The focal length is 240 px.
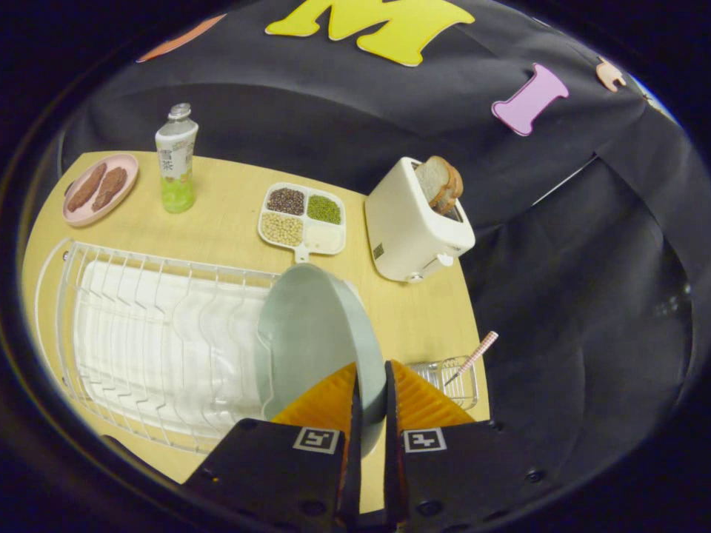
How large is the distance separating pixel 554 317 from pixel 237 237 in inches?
35.50

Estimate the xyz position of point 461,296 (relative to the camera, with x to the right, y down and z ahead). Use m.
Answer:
(0.280, 0.091, 0.585)

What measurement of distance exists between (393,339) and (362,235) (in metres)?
0.262

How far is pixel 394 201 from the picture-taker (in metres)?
0.431

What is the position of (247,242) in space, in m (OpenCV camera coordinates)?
(-0.187, -0.048, 0.381)

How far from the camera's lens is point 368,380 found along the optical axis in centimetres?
10.8

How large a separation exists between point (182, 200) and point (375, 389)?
0.426 metres

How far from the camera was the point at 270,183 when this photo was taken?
0.491 metres

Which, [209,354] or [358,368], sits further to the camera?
[209,354]

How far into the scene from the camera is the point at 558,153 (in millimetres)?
462

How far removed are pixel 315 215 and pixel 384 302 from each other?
24.3cm

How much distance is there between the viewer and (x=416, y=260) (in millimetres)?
408

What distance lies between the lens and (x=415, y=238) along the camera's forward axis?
36.5cm

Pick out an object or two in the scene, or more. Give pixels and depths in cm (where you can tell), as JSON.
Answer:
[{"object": "small wire basket", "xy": [455, 377]}, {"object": "green drink bottle", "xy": [176, 159]}, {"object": "pale green plate", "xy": [310, 333]}, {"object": "wooden table", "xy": [229, 229], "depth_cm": 37.6}, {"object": "white toaster", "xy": [415, 221], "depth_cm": 36.4}, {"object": "white wire dish rack", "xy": [147, 333]}]

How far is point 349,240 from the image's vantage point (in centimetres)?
50.1

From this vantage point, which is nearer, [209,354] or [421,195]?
[209,354]

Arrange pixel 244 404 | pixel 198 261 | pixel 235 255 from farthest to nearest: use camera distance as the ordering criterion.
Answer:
pixel 235 255, pixel 198 261, pixel 244 404

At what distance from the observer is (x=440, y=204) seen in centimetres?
38.2
